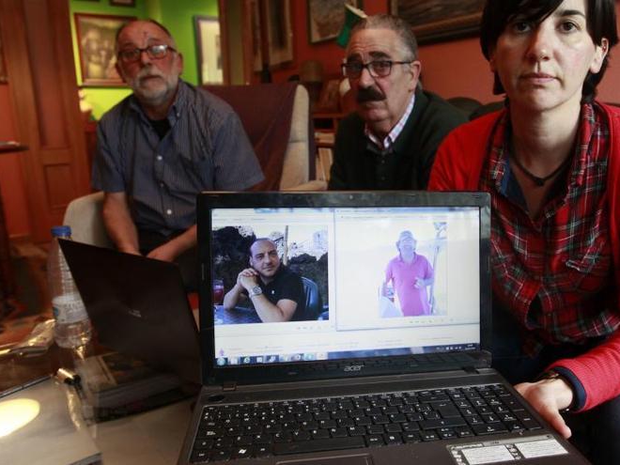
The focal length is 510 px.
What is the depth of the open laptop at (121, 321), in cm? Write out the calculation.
Edge pixels: (58, 240), (197, 385)
Physical span: about 31.1 cm
Span in pixels = sqrt((197 - 58)^2 + (385 - 240)^2) = 201 px
Depth = focal length * physical span / span in pixels = 510 * 31.1 / 201 = 78.9 cm
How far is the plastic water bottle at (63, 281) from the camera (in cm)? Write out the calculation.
Edge pixels: (63, 225), (75, 349)
Physical span: about 27.0 cm
Span in pixels = sqrt((75 - 63)^2 + (349 - 225)^2) = 125 px
Depth = focal length * physical span / span in pixels = 510 * 27.0 / 125 = 110.2 cm
